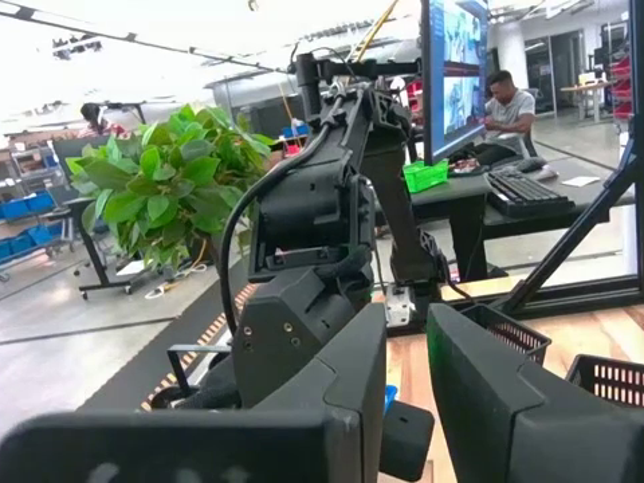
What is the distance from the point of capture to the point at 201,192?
46.1 centimetres

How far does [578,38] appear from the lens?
4273 millimetres

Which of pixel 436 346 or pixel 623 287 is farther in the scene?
pixel 623 287

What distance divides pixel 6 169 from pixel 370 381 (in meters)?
6.499

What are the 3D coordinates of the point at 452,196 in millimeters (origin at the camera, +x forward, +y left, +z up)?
(1070, -331, 113)

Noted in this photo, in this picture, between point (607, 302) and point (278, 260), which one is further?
point (607, 302)

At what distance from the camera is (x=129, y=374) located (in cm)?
287.0

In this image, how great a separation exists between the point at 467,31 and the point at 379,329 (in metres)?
1.280

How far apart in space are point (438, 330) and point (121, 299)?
15.522 feet

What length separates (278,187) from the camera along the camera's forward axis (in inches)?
12.44

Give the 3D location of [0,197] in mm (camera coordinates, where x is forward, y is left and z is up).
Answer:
(5445, 3726, 507)

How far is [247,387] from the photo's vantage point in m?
0.251

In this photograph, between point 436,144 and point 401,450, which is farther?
point 436,144

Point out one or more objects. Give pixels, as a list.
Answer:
- desk [568,176]

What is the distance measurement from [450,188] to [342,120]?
78.3 centimetres

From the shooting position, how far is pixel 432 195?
109.9 cm

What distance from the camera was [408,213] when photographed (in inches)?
23.84

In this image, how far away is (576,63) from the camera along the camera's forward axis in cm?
434.3
